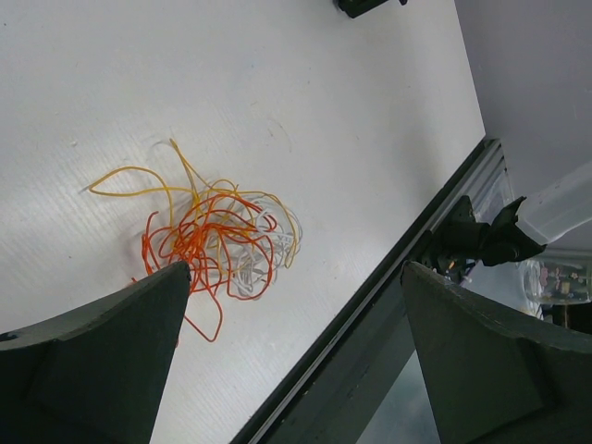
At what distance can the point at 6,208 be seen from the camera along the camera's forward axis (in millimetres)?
239

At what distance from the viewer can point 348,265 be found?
1.539ft

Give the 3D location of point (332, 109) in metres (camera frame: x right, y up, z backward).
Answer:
(0.042, 0.144, -0.440)

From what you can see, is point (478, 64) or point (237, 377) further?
point (478, 64)

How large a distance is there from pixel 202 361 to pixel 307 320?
0.441 feet

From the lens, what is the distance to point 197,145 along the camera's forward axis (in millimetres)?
327

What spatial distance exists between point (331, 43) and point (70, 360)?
1.478ft

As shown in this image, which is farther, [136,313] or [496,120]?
[496,120]

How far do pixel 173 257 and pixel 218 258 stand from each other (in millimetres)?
44

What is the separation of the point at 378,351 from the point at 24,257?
43.1 cm

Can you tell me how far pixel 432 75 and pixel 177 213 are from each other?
1.606 feet

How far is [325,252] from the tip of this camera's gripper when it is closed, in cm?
29.2

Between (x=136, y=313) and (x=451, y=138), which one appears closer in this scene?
(x=136, y=313)

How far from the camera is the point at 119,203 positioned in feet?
0.934

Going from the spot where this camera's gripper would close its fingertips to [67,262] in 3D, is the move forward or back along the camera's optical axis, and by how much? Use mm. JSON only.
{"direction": "forward", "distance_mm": 112}

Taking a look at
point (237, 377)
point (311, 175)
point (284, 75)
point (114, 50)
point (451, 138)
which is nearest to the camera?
point (114, 50)

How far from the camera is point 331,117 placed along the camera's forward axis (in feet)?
1.445

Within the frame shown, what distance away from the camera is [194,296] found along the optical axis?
1.078 ft

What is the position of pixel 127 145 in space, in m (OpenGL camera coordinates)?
(-0.136, 0.065, -0.287)

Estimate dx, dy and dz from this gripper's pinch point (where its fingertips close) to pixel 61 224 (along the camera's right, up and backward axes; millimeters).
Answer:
(-169, 20, -109)

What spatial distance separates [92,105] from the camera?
0.270 meters

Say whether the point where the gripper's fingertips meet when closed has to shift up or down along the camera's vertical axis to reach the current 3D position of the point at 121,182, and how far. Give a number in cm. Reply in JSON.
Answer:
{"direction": "up", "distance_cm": 5.3}

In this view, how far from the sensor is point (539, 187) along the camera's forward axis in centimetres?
78.3

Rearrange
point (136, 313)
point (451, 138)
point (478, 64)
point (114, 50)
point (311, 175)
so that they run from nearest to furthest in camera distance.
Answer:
point (136, 313) < point (114, 50) < point (311, 175) < point (451, 138) < point (478, 64)

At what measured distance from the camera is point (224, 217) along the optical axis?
0.345 metres

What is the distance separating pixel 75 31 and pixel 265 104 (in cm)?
17.2

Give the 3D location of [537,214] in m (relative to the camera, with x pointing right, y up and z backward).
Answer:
(0.315, 0.018, -0.471)
